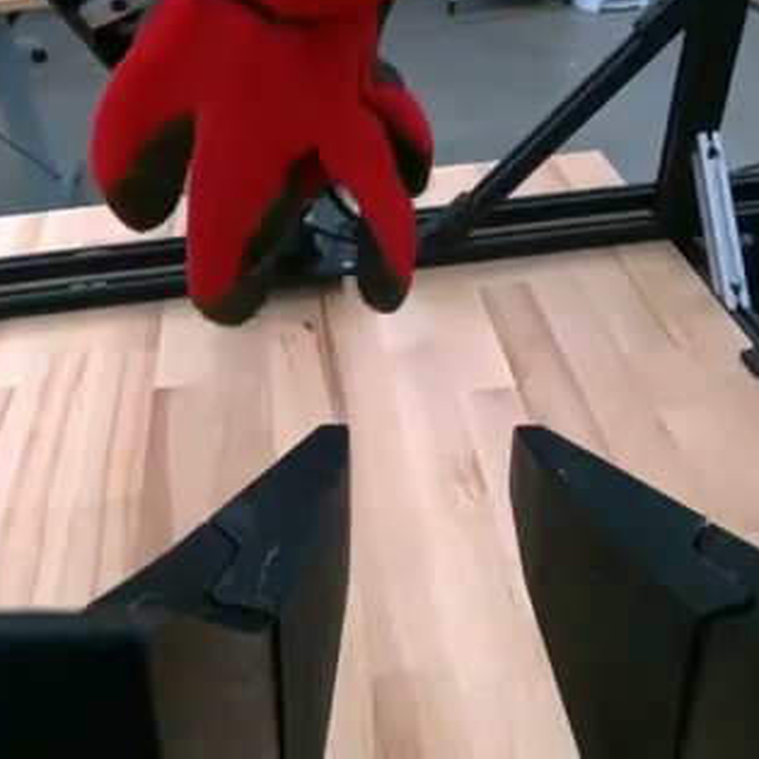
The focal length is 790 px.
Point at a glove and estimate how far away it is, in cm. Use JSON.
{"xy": [257, 102], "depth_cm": 21.2}
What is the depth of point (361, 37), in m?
0.214
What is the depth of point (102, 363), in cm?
64.6
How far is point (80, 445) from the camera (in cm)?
57.6
